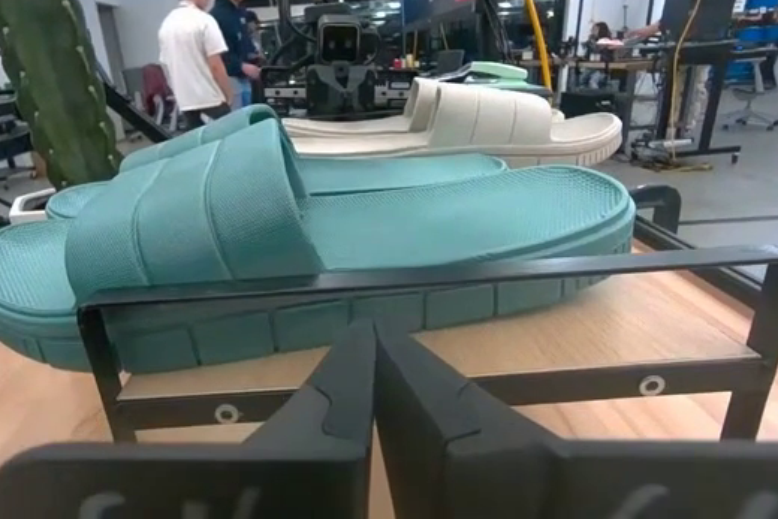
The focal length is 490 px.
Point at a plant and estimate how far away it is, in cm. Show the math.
Pixel: (33, 11)
Edge pixels: (15, 87), (96, 64)
Apparent size = sqrt((96 - 15)^2 + (87 - 64)^2) = 84 px
Actual size: about 6.5 cm
Depth = focal length * actual size / apparent size = 490 * 6.5 / 84 = 37.9 cm
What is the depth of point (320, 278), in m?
0.148
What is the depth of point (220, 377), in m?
0.157
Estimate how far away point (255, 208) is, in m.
0.146
